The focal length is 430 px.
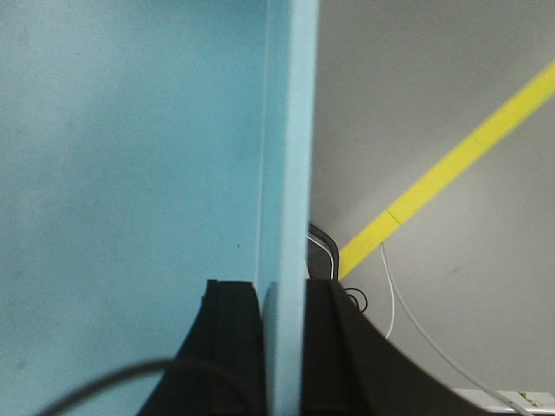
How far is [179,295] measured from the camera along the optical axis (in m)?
0.18

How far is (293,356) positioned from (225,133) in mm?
107

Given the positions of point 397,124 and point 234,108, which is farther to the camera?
point 397,124

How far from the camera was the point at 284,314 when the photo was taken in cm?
9.0

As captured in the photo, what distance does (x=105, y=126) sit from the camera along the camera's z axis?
0.17 metres

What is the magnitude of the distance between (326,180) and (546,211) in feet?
1.85

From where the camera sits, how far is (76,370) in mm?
189

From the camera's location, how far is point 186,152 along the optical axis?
0.562 feet

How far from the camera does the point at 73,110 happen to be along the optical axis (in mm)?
167

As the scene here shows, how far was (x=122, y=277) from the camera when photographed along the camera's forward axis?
0.17 m

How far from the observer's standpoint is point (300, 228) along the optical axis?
10.0 cm

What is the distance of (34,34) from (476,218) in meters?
1.00

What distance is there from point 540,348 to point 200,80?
139.9 cm

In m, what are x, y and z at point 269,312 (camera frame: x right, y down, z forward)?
(-0.002, 0.028, 0.100)

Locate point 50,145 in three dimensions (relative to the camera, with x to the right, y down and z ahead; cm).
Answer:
(-8.9, -1.9, 16.8)

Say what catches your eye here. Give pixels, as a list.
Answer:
- thin white cable (411, 318)

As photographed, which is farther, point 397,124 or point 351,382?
point 397,124

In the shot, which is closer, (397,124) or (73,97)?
(73,97)
